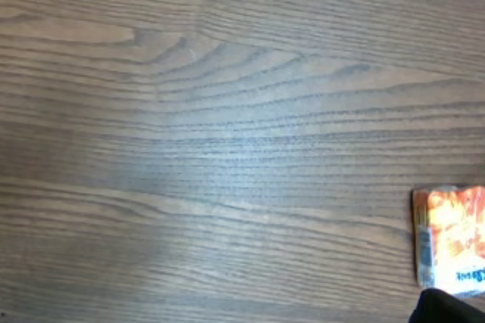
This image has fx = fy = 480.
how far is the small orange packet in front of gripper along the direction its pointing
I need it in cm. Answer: 22.0
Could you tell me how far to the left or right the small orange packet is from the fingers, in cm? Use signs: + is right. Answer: +20.2
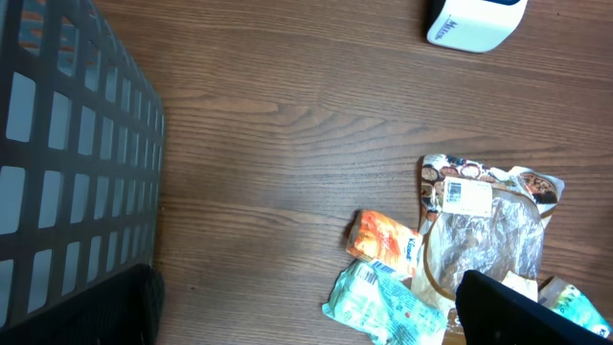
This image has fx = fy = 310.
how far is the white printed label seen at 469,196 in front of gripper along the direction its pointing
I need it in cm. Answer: 22.5
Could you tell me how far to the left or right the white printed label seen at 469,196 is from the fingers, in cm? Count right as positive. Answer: +17.9
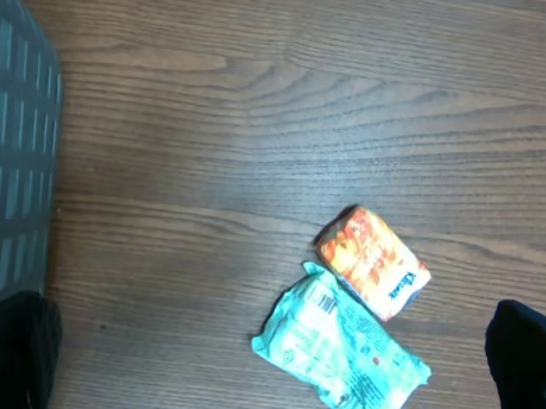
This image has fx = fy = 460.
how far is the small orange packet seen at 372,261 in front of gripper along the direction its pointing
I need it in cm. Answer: 19.9
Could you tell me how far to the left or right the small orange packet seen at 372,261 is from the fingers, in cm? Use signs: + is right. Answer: +7.7
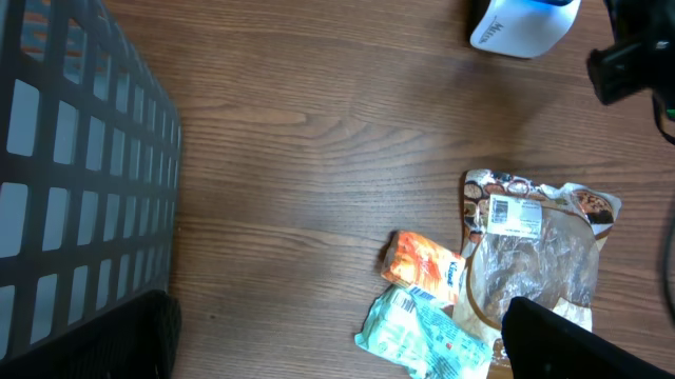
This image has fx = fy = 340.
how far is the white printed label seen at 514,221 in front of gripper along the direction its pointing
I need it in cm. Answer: 22.2
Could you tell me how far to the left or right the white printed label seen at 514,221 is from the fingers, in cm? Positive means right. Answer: +17.5
